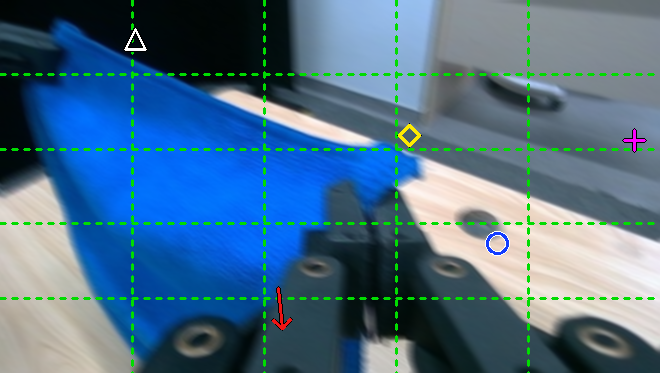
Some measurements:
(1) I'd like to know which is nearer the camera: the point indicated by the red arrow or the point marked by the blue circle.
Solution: The point indicated by the red arrow.
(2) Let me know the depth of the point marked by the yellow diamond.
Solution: 1.6 m.
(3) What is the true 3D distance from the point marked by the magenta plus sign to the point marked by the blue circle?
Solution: 1.6 m.
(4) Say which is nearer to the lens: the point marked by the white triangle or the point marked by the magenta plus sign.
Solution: The point marked by the white triangle.
